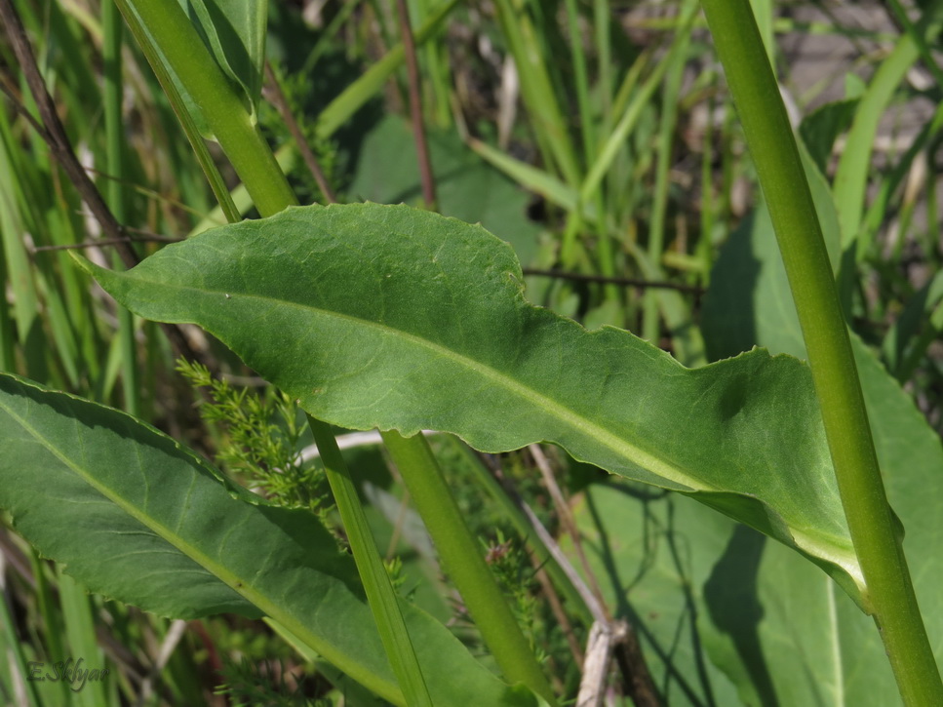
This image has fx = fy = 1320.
Camera distance of the thick green stem near (466, 563)? Approx. 209 millimeters
Work out how far the large green leaf near (494, 363) is from the camera's viewpoint. Approx. 195 millimeters
